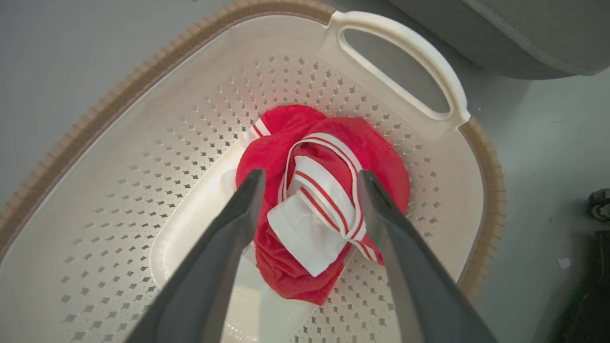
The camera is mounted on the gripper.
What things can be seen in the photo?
A laundry basket, crumpled striped fabric, gripper fingers
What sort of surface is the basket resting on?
A plain grey floor
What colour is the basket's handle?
White or cream
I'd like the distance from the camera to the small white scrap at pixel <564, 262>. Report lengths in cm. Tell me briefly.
Depth: 31.6 centimetres.
